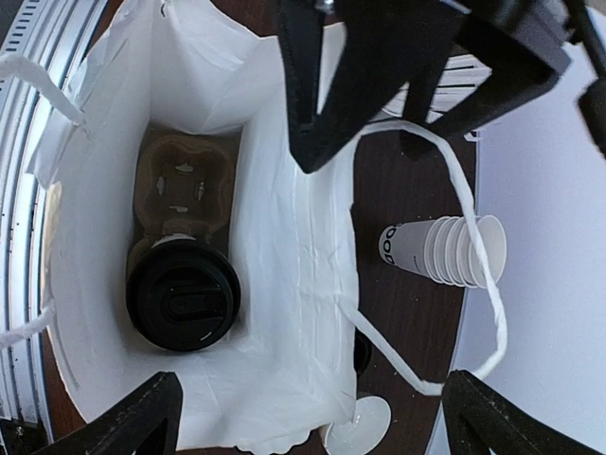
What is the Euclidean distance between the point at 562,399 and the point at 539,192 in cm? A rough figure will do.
38 cm.

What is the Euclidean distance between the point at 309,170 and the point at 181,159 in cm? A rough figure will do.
27 cm.

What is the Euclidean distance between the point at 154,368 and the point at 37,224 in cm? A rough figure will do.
24 cm.

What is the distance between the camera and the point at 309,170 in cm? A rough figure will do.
11 cm.

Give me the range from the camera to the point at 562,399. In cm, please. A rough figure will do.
38 cm.

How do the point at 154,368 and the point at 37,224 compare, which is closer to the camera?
The point at 154,368.

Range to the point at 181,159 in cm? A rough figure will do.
34 cm.

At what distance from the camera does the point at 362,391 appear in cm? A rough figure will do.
43 cm.

